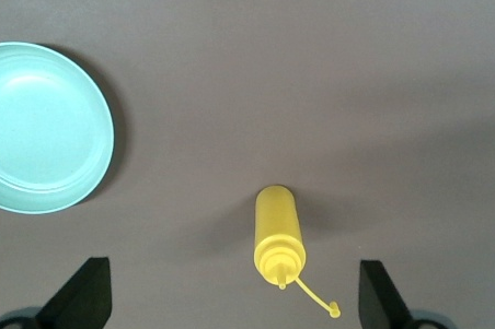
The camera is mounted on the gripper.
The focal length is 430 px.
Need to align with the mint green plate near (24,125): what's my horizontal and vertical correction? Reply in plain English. 26.7 centimetres to the left and 1.1 centimetres up in the end effector's frame.
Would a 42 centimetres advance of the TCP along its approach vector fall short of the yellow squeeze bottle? no
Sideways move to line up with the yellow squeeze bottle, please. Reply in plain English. My estimate is 2.5 centimetres to the right.
